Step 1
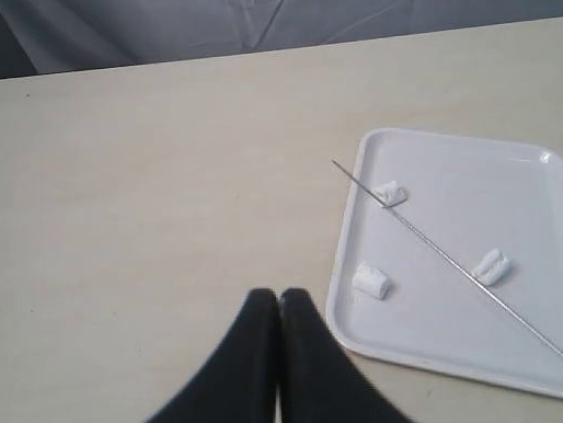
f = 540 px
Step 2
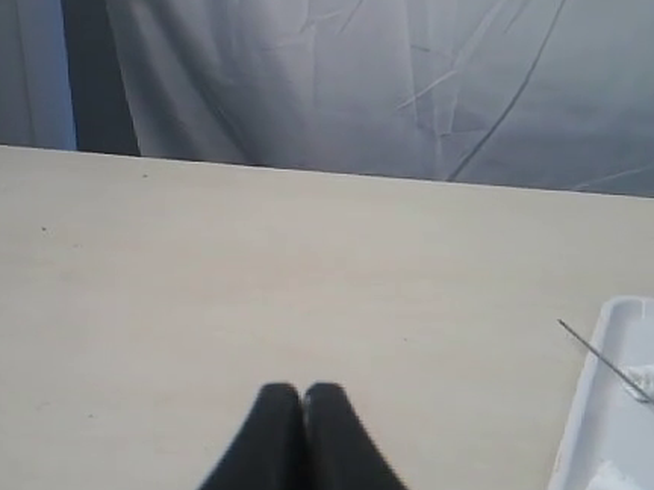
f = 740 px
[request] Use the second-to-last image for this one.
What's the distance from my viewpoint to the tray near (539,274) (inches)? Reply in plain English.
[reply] The z-distance from the camera to the tray near (539,274) is 17.3 in.
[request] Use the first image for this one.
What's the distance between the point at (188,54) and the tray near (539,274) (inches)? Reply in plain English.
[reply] Measured in 3D, the distance from the point at (188,54) to the tray near (539,274) is 23.9 in.
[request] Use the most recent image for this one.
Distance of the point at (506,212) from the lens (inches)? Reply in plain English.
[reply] Along the camera's viewing axis, the point at (506,212) is 25.7 in out.
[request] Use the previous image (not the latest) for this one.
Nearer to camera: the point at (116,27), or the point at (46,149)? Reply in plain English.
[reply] From the camera's viewpoint, the closer of the point at (116,27) and the point at (46,149) is the point at (46,149).
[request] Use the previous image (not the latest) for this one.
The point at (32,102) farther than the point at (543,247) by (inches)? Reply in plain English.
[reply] The point at (32,102) is farther from the camera than the point at (543,247) by 6.1 in.
